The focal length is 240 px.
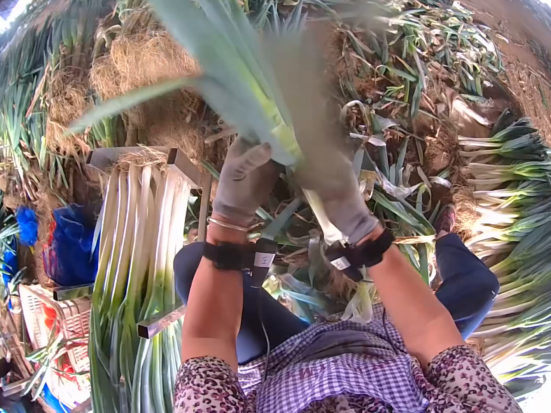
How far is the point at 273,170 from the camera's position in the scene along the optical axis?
1.115 ft

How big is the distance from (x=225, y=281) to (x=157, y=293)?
256 mm

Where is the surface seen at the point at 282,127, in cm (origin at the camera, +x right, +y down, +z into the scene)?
(0.7, -10.2, 29.8)

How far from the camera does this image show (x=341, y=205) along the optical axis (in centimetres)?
29.9

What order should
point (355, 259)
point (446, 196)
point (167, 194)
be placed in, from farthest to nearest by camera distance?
point (446, 196), point (167, 194), point (355, 259)

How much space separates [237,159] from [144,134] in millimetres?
634

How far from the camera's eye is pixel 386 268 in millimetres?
290

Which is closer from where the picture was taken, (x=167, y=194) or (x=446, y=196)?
(x=167, y=194)

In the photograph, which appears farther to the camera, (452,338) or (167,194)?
(167,194)

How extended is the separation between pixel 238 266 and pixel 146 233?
1.059 feet

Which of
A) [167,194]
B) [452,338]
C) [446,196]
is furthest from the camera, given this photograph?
[446,196]

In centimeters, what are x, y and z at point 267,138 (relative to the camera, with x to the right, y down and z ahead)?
(-1.0, -8.4, 28.8)

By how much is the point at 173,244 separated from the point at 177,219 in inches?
2.44

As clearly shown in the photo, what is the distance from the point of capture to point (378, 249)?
302 mm

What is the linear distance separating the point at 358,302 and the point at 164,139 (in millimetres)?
759

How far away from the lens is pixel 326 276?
0.625 m

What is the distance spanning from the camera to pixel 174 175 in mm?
518

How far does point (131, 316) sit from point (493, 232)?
1292 millimetres

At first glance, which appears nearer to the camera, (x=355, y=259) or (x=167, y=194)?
(x=355, y=259)

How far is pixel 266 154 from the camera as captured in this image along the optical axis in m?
0.271

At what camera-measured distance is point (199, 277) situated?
29.8 centimetres

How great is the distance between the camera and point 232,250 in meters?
0.313

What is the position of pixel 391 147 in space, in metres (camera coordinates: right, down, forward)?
(0.445, -0.230, 0.828)
